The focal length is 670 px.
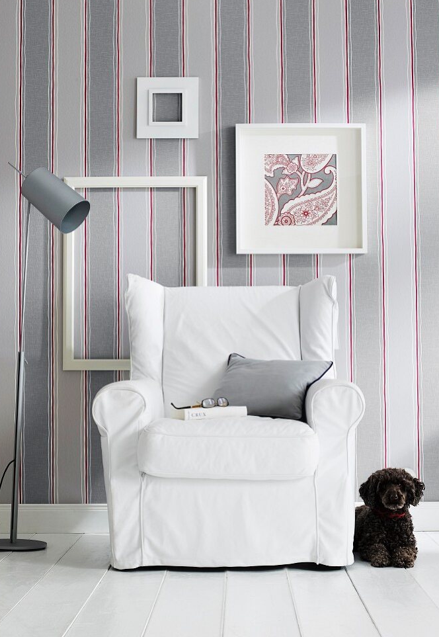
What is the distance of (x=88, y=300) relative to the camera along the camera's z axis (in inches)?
115

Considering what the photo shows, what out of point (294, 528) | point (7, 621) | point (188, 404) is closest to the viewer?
point (7, 621)

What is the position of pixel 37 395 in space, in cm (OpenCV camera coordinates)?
(-79, 34, 288)

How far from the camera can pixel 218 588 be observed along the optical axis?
6.54 ft

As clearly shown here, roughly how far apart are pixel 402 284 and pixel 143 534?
1.55 m

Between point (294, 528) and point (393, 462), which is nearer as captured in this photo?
point (294, 528)

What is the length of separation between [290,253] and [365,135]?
62 cm

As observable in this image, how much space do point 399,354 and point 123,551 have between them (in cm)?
145

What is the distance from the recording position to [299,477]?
212 centimetres

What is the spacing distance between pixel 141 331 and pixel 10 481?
91cm

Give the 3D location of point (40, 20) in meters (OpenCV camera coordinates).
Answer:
(-0.79, -1.32, 2.96)

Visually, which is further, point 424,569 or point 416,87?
point 416,87

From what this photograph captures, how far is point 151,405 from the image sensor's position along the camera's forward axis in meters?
2.24

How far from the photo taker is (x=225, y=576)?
83.2 inches

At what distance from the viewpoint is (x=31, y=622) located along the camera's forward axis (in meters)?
1.70

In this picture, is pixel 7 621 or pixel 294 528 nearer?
pixel 7 621

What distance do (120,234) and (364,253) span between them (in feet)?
3.52

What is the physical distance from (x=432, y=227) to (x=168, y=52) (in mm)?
1395

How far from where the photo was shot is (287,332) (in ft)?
8.82

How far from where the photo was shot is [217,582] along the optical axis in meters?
2.05

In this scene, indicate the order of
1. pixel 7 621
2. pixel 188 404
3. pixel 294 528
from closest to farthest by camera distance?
pixel 7 621 → pixel 294 528 → pixel 188 404

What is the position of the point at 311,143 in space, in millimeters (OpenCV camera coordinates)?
(408, -773, 2963)

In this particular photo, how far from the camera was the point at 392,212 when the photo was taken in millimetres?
2941
